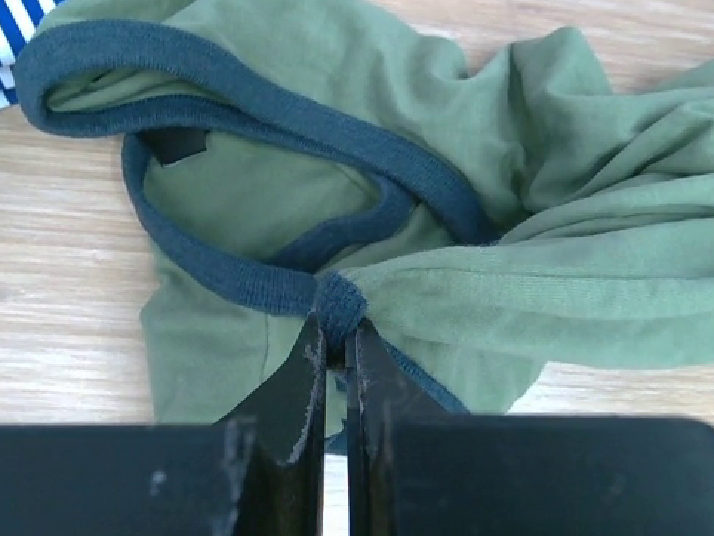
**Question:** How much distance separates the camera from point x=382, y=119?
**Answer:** 23.7 centimetres.

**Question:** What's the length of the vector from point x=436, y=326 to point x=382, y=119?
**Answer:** 9.5 centimetres.

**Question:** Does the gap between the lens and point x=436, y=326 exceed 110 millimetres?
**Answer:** Yep.

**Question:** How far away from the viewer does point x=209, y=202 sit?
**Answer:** 23.9 centimetres.

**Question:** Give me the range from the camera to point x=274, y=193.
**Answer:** 24.2 centimetres.

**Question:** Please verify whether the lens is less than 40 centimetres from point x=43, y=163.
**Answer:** Yep.

